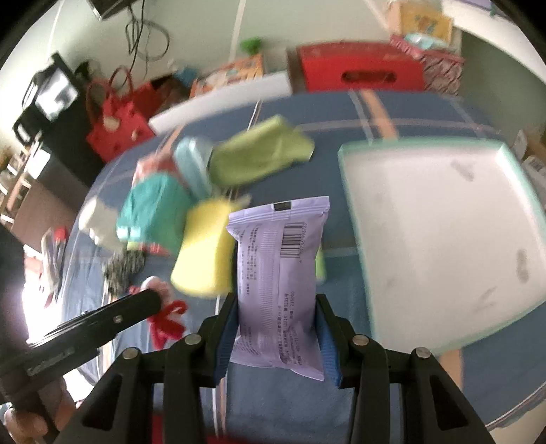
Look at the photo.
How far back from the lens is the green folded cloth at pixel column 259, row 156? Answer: From the lens, the green folded cloth at pixel column 259, row 156 is about 28.9 centimetres away.
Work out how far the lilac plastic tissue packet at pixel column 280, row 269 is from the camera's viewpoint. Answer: The camera sees the lilac plastic tissue packet at pixel column 280, row 269 at a depth of 10.2 centimetres.
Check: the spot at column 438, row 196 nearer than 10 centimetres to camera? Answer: no
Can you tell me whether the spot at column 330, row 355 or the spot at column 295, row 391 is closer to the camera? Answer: Checking the spot at column 330, row 355 against the spot at column 295, row 391, the one with less depth is the spot at column 330, row 355.
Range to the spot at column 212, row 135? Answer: The spot at column 212, row 135 has a depth from the camera of 41.0 centimetres.
